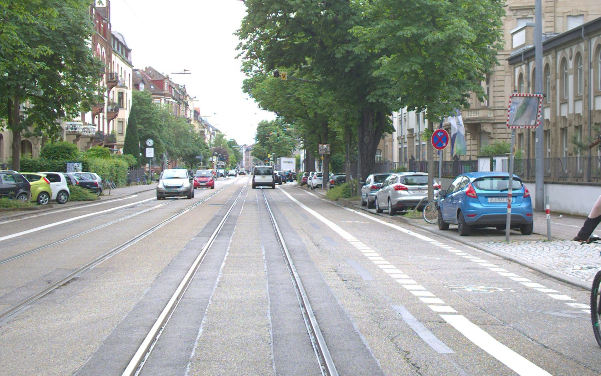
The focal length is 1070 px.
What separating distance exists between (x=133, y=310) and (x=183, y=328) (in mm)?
1212

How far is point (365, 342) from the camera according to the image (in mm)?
9428

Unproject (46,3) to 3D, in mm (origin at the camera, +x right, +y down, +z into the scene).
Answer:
(-9697, -6894, 41279)

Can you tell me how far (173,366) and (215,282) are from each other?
19.7 ft

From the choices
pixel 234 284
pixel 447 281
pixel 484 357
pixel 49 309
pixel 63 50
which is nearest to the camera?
pixel 484 357

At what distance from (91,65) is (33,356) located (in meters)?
41.2

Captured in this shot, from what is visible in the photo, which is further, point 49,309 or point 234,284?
point 234,284

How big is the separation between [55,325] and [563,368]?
4744 millimetres

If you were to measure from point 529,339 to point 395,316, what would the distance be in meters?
1.65

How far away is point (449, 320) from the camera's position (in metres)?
11.0

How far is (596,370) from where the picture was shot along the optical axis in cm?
843

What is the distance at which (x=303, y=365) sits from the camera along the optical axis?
8159 mm

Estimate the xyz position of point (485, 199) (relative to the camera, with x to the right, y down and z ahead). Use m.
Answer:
(4.22, 0.34, 24.14)

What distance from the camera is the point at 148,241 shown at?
22.0 meters

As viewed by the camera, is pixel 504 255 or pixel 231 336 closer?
pixel 231 336

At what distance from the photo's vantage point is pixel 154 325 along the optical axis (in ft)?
33.9

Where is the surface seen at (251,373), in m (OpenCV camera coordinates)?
(-0.35, 1.39, 7.92)

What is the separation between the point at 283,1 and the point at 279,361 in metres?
42.5

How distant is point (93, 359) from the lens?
27.6ft

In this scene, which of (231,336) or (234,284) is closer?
(231,336)

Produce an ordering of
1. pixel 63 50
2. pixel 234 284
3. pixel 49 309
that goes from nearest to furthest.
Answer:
pixel 49 309 < pixel 234 284 < pixel 63 50

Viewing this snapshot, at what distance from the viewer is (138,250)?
19.2m

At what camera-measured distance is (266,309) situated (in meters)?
11.4
